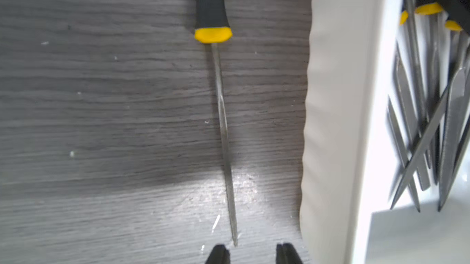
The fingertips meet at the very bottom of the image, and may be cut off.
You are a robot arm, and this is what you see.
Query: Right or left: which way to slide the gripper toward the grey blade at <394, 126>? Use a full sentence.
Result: In this image, the grey blade at <394, 126> sits on the gripper's right.
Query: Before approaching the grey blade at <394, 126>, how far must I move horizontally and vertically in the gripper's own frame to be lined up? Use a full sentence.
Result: In the tool frame, pointing the fingers straight at the grey blade at <394, 126> calls for a shift of 0.091 metres right and 0.024 metres up.
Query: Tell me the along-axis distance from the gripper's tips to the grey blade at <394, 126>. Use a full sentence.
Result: Along the gripper's pointing direction, the grey blade at <394, 126> lies ahead of the fingertips by 0.066 metres.
